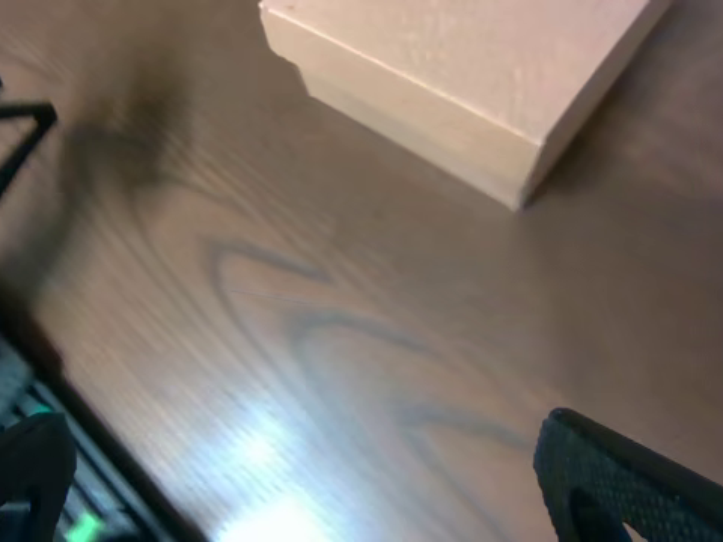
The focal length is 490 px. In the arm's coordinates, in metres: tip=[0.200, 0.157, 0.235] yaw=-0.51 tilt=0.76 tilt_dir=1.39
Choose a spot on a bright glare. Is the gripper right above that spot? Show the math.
Bright glare: pixel (253, 453)
Spot straight below the gripper: (412, 424)
Error right in the image ≈ -0.111 m
Error up in the image ≈ -0.022 m
Image right, in the arm's axes = (cos(yaw), sin(yaw)) = (cos(-0.51), sin(-0.51)) = (0.873, -0.488)
Image up, in the arm's axes = (-sin(yaw), cos(yaw)) = (0.488, 0.873)
Move = error right × image right + error up × image up = -0.111 × (0.873, -0.488) + (-0.022) × (0.488, 0.873) = (-0.108, 0.035) m
Goal = tip + move = (0.200, 0.157) + (-0.108, 0.035) = (0.092, 0.192) m
Length of the move = √((-0.108)² + 0.035²) = 0.114 m
Lined up (within 0.02 m)? 0.114 ≥ 0.02, so no
